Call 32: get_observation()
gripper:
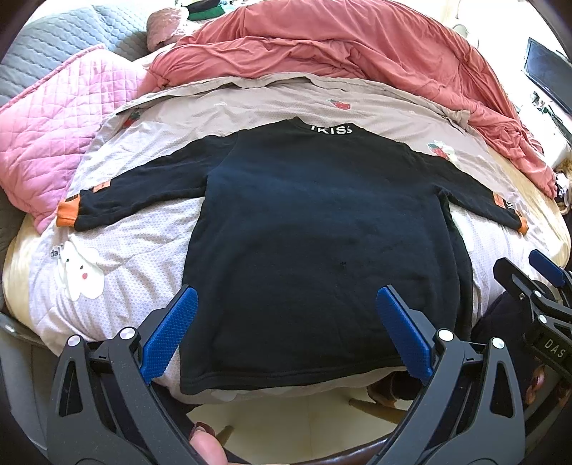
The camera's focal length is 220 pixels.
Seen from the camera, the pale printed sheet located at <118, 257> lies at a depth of 237 millimetres.
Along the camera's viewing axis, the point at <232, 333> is 205 millimetres out.
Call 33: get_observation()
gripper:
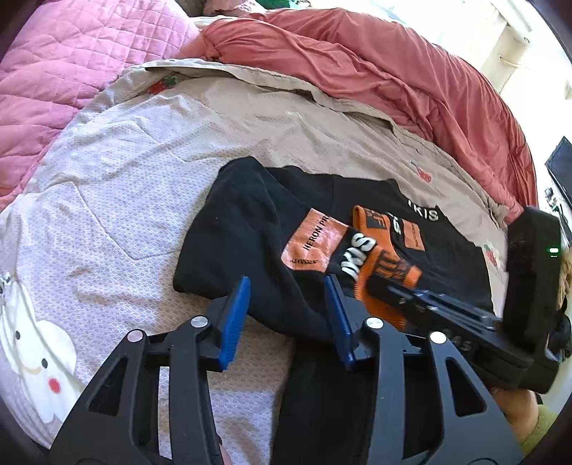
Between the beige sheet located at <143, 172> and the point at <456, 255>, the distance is 481 millimetres.
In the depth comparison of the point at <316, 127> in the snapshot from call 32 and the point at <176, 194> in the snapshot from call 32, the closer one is the point at <176, 194> in the snapshot from call 32.
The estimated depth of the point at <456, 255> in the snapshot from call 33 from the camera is 299 millimetres.
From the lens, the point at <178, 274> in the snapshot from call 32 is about 236 millimetres away.
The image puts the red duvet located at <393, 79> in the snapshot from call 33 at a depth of 452 millimetres.
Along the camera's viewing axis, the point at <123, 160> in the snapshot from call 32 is 367 millimetres out.
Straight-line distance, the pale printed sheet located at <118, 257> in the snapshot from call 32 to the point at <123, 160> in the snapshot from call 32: 260 millimetres.
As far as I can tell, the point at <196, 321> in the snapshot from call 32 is 203 millimetres from the camera.
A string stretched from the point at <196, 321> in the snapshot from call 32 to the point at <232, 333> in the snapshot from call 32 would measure 41 millimetres.
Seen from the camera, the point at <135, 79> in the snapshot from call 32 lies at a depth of 490 millimetres.
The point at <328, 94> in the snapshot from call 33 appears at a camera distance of 457 millimetres.
